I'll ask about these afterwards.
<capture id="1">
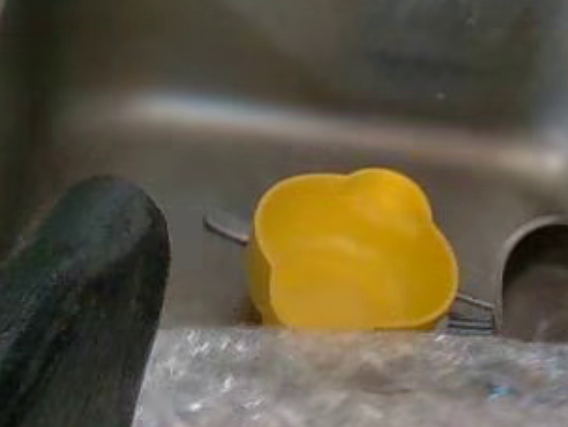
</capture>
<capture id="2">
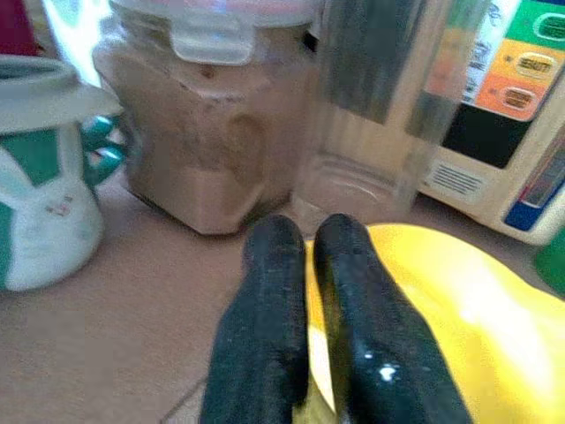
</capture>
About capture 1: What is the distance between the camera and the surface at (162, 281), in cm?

10.1

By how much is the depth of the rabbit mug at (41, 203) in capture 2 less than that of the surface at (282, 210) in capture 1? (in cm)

22.6

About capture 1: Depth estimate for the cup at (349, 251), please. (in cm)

41.5

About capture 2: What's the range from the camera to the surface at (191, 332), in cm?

19.5

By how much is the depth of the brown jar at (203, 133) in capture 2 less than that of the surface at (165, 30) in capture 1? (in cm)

24.6

